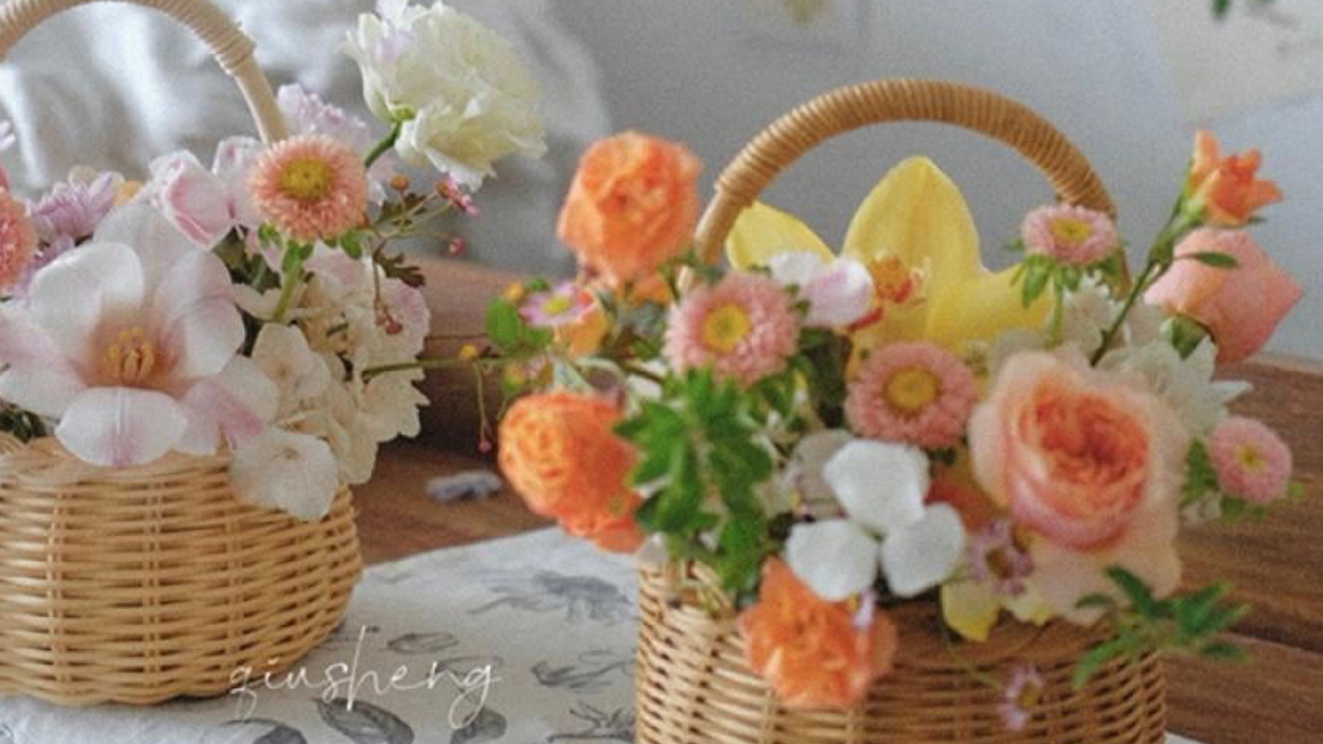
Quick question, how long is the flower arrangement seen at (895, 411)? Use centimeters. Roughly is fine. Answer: 20
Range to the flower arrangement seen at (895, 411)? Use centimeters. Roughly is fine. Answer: 99
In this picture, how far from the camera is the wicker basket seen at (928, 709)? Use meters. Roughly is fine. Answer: 1.01
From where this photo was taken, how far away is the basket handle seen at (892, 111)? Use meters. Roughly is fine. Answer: 1.06
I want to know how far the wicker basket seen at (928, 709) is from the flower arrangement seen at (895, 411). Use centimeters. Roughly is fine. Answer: 8
